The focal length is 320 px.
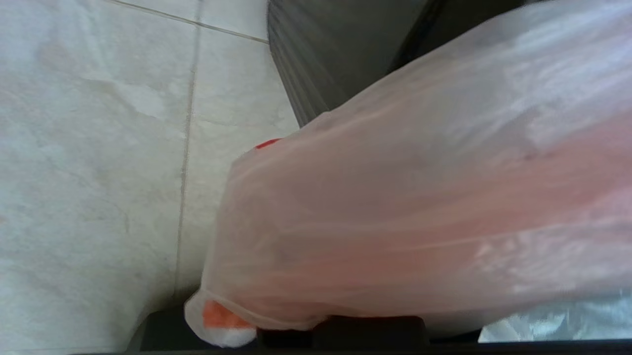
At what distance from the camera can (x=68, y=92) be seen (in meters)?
0.318

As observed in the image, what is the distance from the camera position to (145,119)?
0.346m

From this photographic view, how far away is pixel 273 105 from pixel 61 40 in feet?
0.660

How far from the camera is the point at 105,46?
0.299m

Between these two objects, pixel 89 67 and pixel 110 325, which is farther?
pixel 110 325

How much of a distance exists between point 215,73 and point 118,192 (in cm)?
19.9

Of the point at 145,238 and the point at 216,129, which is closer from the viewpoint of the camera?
the point at 216,129

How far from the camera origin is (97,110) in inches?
13.10

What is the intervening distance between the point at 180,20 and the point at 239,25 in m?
0.053

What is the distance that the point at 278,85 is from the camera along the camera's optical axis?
346mm

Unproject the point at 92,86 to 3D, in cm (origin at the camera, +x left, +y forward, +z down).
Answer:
(22.4, 31.8, -9.4)

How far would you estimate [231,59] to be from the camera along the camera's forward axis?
1.060ft

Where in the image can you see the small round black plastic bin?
[335, 58]

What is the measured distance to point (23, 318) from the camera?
50.0cm

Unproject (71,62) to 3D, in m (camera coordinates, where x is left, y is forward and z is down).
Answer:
(0.232, 0.303, -0.112)

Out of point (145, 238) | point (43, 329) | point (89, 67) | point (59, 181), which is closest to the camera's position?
point (89, 67)

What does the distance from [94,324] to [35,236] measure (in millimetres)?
213

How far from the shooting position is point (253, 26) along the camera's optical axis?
30.8cm
